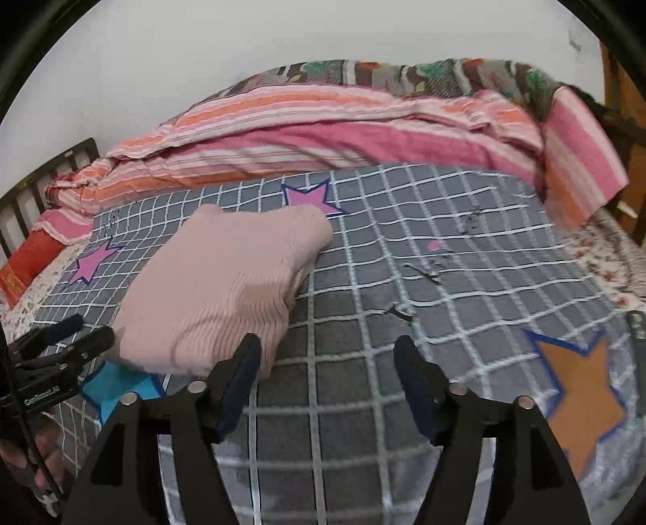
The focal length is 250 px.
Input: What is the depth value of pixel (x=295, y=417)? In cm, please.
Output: 14.3 cm
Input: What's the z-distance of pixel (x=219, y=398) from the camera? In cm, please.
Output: 7.0 cm
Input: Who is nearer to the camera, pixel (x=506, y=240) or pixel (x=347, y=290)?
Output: Pixel (x=347, y=290)
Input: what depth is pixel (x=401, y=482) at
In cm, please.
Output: 10.8 cm
